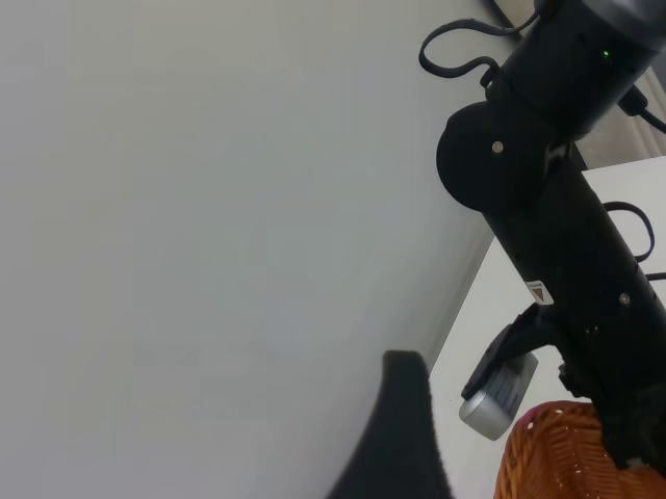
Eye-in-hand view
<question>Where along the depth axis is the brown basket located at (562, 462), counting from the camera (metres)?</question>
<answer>0.613 metres</answer>
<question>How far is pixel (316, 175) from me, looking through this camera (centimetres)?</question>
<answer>78.2 centimetres</answer>
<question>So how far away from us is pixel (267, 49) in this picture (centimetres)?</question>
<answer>73.3 centimetres</answer>
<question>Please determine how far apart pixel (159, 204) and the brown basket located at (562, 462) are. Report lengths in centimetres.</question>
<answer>46.5 centimetres</answer>
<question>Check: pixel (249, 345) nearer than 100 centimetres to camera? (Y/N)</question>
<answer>Y</answer>
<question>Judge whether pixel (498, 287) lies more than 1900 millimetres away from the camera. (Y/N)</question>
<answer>N</answer>
